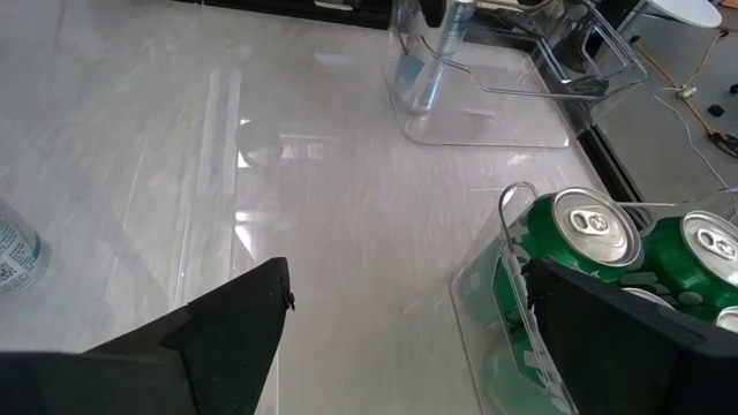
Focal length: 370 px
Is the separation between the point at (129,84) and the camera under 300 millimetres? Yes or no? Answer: no
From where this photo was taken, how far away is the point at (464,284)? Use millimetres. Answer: That's 304 millimetres.
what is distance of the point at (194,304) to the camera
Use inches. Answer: 3.0 inches, roughly.
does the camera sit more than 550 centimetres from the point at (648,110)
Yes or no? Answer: no
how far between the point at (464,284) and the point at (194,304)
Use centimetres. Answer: 25.6 centimetres
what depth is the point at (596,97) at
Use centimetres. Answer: It's roughly 46.8 centimetres from the lens.
